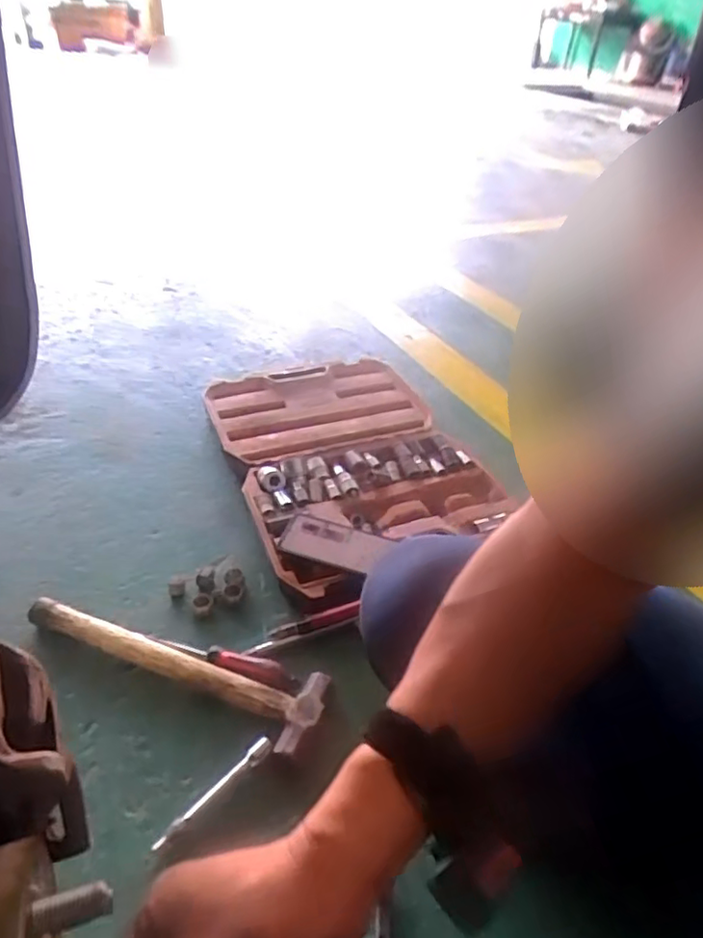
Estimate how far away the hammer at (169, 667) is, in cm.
72.7
